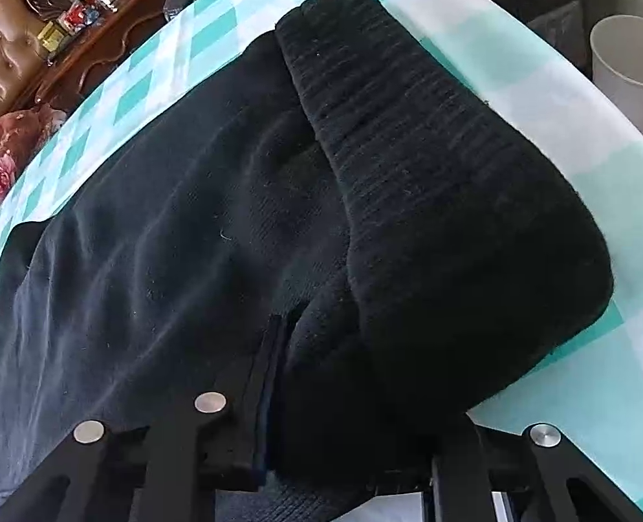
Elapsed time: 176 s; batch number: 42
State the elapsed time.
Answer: 176 s
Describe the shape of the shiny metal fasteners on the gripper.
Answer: The fasteners are round and disc-like.
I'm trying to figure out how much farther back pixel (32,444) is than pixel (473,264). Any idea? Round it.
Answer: 12 centimeters
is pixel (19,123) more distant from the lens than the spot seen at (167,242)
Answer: Yes
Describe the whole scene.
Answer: A black knit garment with a wide ribbed band lies on a green and white checked cloth. Black gripper parts with metal fasteners reach in from the bottom edge. Brown furniture is partly visible at the top left, and a pale container sits at the top right.
